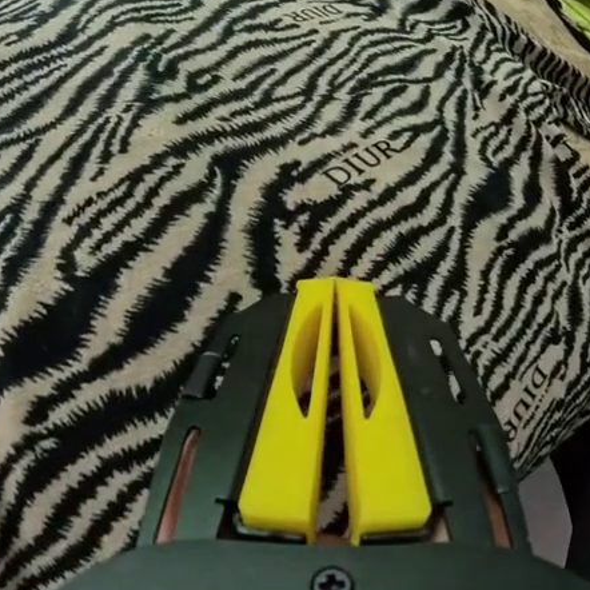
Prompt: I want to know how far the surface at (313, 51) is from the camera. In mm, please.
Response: 241 mm

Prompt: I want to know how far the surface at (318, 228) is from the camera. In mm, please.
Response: 189 mm

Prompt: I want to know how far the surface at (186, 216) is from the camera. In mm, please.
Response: 171 mm

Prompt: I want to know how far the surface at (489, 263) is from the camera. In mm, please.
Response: 212 mm

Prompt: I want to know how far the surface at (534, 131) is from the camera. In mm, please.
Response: 272 mm

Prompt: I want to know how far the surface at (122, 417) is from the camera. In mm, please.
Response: 138 mm

